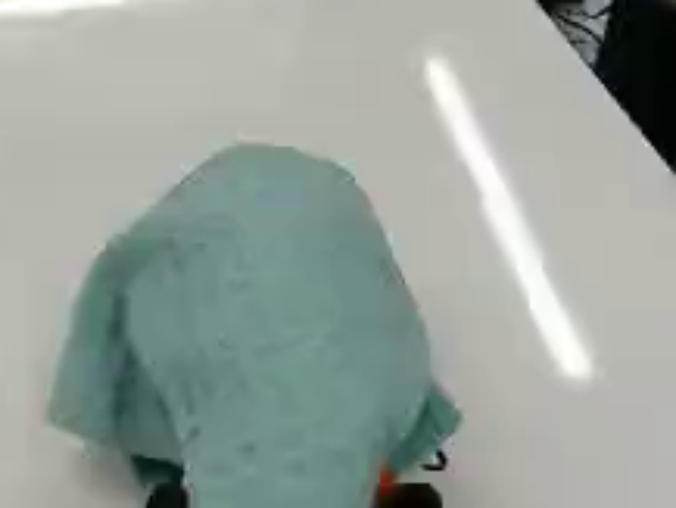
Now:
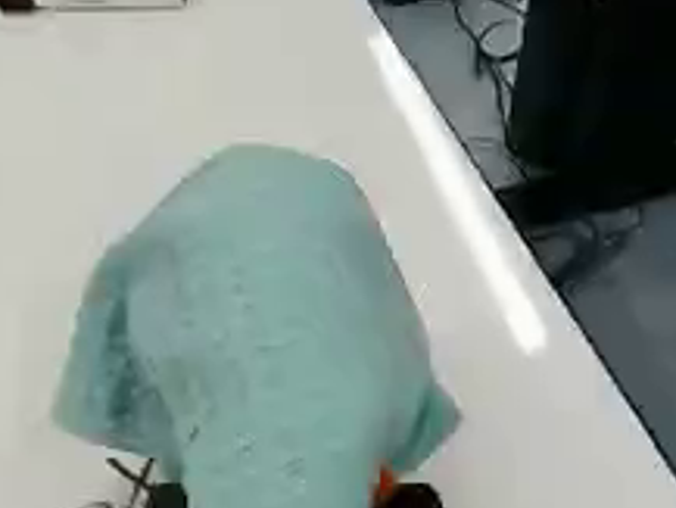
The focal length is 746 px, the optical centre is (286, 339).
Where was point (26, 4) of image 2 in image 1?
out of view
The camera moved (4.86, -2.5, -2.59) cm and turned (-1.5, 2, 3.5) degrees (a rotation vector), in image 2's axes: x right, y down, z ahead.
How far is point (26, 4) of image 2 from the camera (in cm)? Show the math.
In image 1: out of view, so can't triangulate
Depth by eye ≈ 44.5 cm
